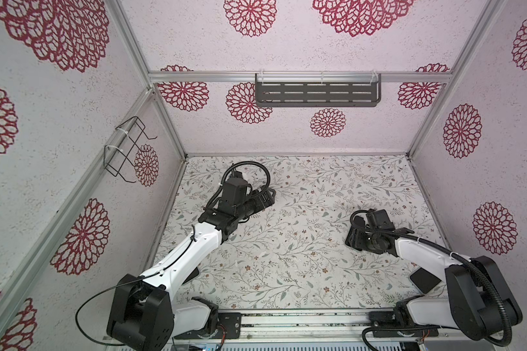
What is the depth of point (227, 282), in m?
0.846
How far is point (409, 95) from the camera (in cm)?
103.3
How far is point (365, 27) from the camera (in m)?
0.827
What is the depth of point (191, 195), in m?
1.076
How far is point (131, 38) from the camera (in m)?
0.821
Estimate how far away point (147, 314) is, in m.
0.403
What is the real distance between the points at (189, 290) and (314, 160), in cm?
77.6
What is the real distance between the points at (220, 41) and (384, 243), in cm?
85.6
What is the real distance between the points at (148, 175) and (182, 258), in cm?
63.9
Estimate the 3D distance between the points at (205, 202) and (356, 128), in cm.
78.1
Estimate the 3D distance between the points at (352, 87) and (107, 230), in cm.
99.3
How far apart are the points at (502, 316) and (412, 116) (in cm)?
92.5
